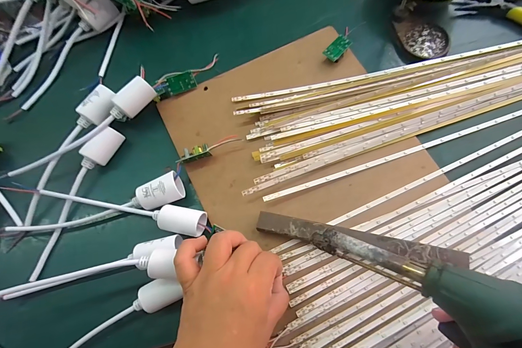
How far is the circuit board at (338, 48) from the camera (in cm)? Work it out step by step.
Edges: (348, 38), (327, 59)
Real span ≈ 3.9 cm
Span in the image = √((348 − 327)² + (59 − 38)²) = 30 px
Focal length ≈ 260 px
Distance = focal length × real span ÷ span in the image = 260 × 3.9 ÷ 30 = 33.8 cm
